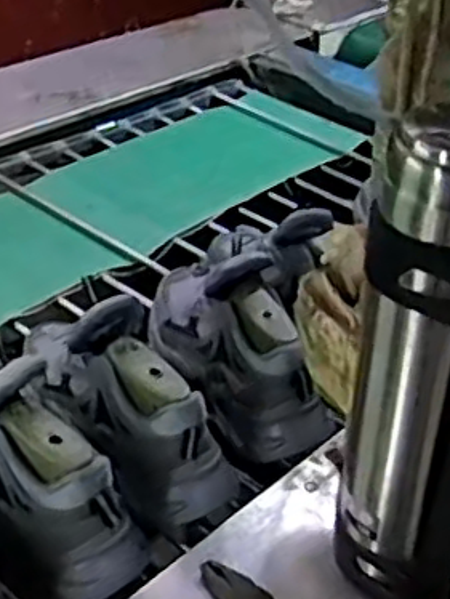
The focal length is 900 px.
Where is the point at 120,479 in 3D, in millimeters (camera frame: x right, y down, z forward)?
(-100, 175, 874)

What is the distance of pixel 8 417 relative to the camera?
79.6 cm

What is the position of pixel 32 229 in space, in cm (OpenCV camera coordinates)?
(-27.4, -9.7, 135.5)

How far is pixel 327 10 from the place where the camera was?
269.8cm

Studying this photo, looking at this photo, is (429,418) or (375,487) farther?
(375,487)

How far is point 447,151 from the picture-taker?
1.801 ft

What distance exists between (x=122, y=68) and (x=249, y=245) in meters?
0.772

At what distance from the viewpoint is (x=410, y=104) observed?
2.140 feet

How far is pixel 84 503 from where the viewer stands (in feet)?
2.469

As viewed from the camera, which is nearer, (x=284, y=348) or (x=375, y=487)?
(x=375, y=487)

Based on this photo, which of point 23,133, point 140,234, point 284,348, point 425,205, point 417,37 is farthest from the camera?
point 23,133

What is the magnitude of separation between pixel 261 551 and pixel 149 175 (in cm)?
92.6

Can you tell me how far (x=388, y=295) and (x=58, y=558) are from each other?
376mm

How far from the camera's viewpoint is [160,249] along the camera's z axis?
1373 mm

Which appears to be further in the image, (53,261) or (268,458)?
(53,261)

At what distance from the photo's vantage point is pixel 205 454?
2.838ft

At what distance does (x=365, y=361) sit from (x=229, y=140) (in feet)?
3.643

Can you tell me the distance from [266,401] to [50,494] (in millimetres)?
261

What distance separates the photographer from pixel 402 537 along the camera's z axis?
71.2cm

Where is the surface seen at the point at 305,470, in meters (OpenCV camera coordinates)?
(0.081, 0.172, 0.894)

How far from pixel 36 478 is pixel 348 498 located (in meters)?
0.263

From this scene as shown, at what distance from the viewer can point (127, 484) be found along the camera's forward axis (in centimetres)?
87.2

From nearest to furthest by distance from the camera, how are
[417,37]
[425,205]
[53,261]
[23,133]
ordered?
[425,205], [417,37], [53,261], [23,133]
